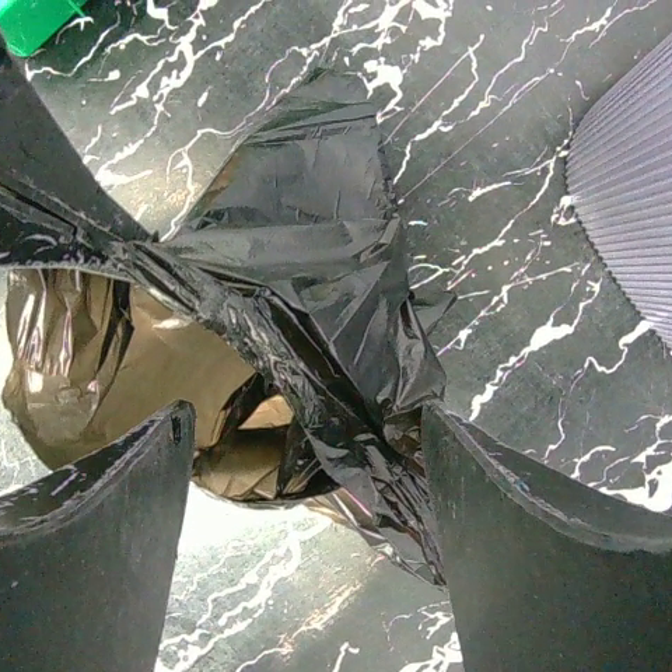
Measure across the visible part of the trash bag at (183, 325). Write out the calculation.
Physical span ~ 12.3 cm
Edge pixels: (7, 323), (423, 328)
Span in the image = sqrt((423 - 7)**2 + (328 - 323)**2) = 416 px
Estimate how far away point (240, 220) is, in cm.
18.3
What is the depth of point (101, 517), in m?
0.081
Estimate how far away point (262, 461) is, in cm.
17.9
